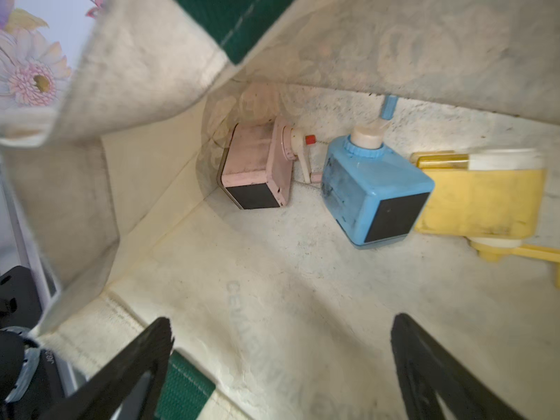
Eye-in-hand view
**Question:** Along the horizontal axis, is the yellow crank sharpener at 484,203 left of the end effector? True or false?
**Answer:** False.

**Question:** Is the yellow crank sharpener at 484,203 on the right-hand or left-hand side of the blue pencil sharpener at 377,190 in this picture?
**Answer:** Right.

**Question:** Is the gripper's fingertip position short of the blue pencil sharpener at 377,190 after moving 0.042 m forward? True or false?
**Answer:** True.

